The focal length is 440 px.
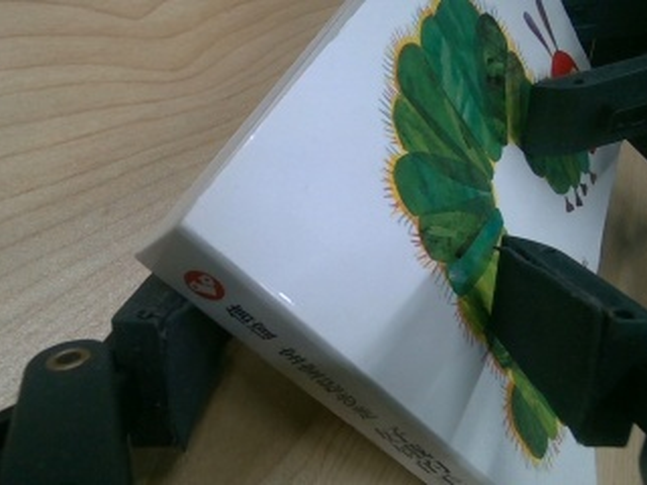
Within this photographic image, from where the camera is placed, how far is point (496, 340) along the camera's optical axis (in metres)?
0.095

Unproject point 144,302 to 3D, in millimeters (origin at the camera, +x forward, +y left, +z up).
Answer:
(68, 28, -9)

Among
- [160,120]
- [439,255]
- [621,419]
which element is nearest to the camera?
[621,419]

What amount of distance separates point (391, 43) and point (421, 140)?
2.2 cm

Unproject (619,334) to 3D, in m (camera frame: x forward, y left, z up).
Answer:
(0.063, -0.042, -0.013)

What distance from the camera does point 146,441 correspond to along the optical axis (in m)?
0.066

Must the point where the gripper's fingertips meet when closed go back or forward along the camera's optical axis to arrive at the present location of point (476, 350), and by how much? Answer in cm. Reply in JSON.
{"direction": "back", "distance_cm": 2.4}

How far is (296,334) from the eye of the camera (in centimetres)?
6.8

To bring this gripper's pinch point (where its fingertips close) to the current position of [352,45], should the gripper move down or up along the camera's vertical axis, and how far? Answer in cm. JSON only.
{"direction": "up", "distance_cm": 4.6}

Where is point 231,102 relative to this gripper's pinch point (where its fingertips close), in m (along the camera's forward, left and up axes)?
(0.039, 0.039, 0.056)

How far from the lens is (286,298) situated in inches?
2.60

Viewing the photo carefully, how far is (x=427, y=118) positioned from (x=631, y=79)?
66 millimetres

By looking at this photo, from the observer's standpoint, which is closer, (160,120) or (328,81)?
(328,81)

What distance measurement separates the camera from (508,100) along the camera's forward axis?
0.418ft

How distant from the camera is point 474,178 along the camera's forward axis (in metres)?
0.103

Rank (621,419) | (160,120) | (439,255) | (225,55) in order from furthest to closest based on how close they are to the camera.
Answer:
(225,55), (160,120), (439,255), (621,419)

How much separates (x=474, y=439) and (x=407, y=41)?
84 mm

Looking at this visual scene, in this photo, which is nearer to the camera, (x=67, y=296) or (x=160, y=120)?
(x=67, y=296)

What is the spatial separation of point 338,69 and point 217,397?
74 millimetres

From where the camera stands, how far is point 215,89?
151 mm

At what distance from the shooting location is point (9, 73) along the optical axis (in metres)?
0.113

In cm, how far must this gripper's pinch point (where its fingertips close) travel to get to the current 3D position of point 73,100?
9.0

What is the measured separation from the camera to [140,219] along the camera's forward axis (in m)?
0.111

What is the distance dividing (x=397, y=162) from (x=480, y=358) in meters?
0.043

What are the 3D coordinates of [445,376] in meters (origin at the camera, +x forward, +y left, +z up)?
(0.083, -0.023, -0.025)

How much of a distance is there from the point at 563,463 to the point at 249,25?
186 millimetres
